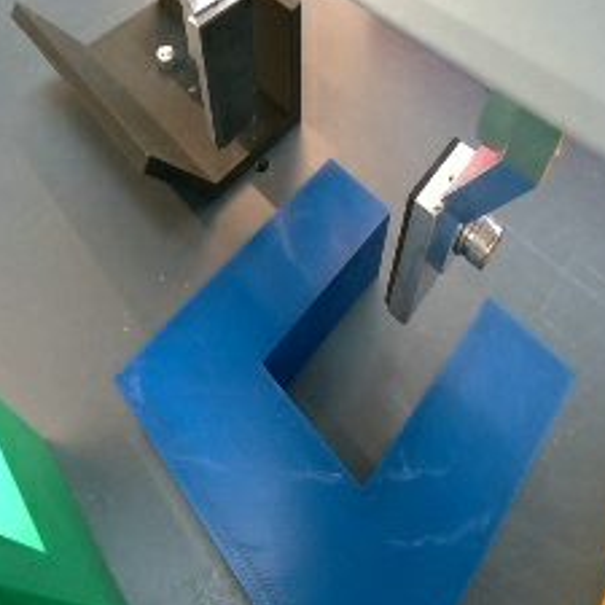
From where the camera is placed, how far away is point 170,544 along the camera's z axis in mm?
136

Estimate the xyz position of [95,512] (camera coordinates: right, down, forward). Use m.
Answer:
(-0.070, 0.053, 0.140)

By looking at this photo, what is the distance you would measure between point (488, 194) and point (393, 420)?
0.246 feet

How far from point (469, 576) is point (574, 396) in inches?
3.25

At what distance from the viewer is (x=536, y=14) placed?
0.193 feet

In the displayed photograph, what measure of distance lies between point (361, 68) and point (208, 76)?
11.6 cm

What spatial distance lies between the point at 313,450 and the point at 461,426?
0.043 meters

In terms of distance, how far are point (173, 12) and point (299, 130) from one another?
10.4 centimetres

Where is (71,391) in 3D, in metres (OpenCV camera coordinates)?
(-0.088, 0.025, 0.157)

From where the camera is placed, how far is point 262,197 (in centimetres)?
19.7

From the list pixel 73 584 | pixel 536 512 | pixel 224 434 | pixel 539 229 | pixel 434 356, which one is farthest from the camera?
pixel 539 229

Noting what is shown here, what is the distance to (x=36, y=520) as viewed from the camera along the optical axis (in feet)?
0.327

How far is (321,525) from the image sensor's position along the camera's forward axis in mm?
110

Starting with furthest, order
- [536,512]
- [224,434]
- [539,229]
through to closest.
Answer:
1. [539,229]
2. [536,512]
3. [224,434]

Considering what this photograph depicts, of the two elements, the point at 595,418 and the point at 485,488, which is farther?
the point at 595,418

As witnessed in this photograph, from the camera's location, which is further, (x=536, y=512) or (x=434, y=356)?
(x=434, y=356)

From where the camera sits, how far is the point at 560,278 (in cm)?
17.9

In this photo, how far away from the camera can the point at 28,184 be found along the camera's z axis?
0.658 ft

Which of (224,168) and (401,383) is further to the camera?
(224,168)

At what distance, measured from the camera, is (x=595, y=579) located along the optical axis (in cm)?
13.3

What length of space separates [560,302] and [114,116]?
7.49 inches

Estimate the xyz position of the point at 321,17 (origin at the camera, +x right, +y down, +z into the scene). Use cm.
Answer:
(1.2, -13.4, 25.8)

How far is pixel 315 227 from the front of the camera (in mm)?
151
